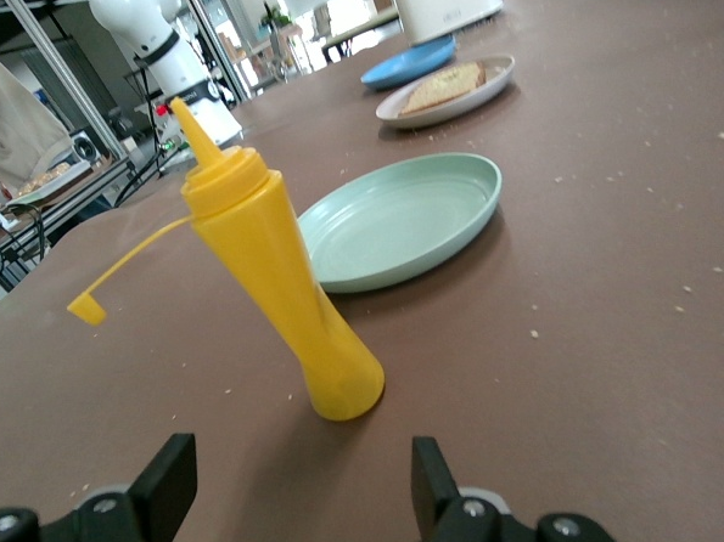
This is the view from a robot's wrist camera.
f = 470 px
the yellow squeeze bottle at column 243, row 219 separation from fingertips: 94 mm.
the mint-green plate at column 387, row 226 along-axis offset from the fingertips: 269 mm.
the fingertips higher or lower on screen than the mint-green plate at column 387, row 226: Lower.
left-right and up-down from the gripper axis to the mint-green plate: Right: 58 mm, up: 79 mm.
